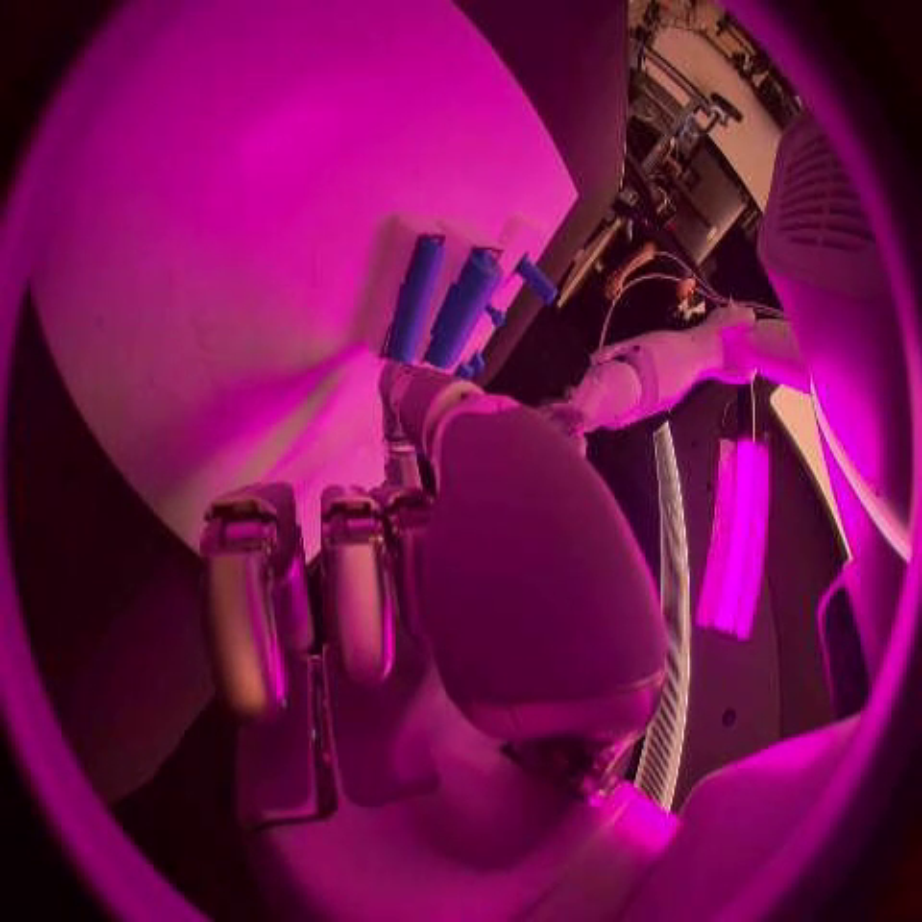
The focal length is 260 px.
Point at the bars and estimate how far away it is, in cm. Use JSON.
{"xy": [463, 308], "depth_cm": 12.9}
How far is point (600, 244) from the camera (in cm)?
122.6
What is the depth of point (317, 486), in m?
0.184
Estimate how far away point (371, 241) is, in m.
0.083
